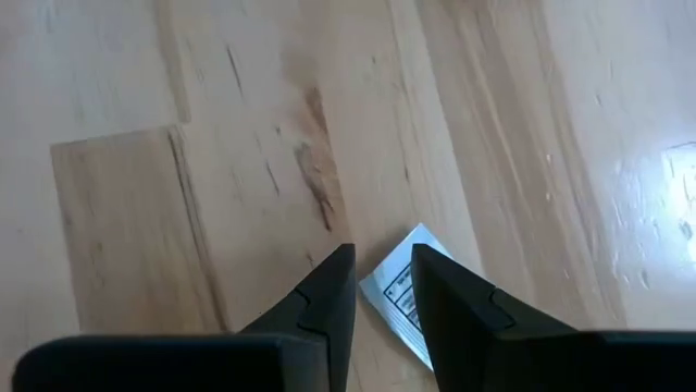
Point x=186, y=152: less than 200 millimetres from camera?
Yes.
Which sits closer to the camera, point x=348, y=259 or point x=589, y=99, in this frame?
Point x=348, y=259.
What depth does the camera see point x=669, y=155 at in millimetres? A rough figure will do. Spell it out.
One hundred forty-four millimetres.
camera to point x=509, y=289 distance pls
In millimetres, please. A rough figure will do. Spell it out.
One hundred twenty-eight millimetres.
